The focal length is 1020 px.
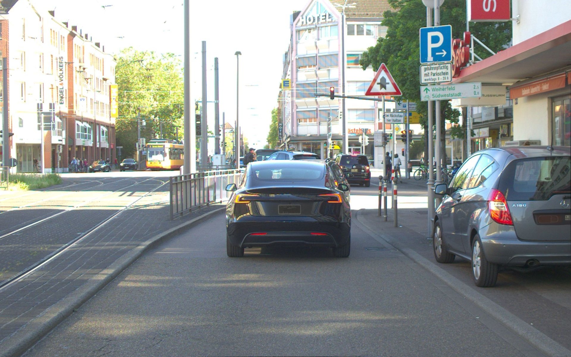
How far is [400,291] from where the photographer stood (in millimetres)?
11515

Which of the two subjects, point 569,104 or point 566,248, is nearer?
point 566,248

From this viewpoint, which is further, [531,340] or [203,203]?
[203,203]

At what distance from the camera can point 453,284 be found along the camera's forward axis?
39.8ft

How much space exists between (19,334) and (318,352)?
8.01 ft

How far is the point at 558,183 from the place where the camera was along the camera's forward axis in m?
11.1

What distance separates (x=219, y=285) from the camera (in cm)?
1204

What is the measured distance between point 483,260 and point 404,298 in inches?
48.4

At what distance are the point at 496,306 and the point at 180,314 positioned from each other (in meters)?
3.16

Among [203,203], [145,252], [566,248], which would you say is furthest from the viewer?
[203,203]

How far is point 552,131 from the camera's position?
23.8 m

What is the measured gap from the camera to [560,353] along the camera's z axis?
25.6 feet

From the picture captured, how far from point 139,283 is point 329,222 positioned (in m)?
3.05

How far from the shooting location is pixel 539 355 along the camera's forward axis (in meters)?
7.91

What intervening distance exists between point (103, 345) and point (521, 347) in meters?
3.39

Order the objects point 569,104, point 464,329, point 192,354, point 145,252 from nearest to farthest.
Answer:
point 192,354 < point 464,329 < point 145,252 < point 569,104

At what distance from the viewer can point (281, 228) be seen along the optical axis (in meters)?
14.2

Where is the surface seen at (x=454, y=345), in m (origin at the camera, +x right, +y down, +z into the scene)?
(1.40, 1.38, 8.31)

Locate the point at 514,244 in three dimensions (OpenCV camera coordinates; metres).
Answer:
(2.50, 0.75, 11.05)

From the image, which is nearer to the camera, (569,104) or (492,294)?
(492,294)

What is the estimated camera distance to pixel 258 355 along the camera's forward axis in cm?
792

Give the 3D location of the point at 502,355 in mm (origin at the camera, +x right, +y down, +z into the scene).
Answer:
(1698, 1388, 7906)

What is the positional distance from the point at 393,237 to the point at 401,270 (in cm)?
500
